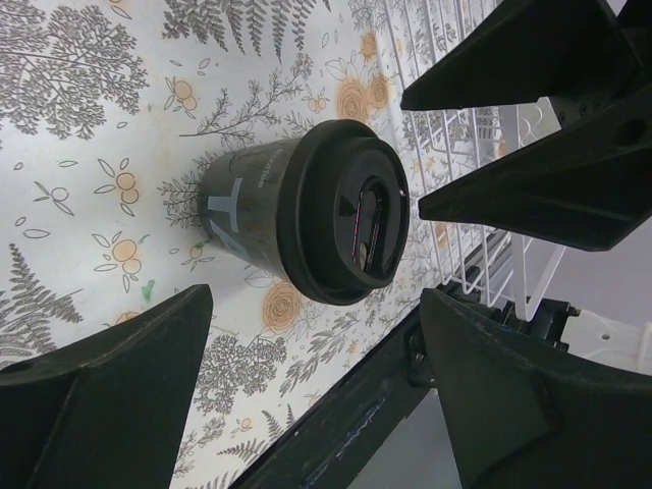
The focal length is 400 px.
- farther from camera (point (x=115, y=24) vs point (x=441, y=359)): point (x=115, y=24)
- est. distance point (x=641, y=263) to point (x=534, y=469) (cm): 75.3
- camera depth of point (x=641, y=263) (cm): 64.4
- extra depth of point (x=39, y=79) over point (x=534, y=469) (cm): 10.3
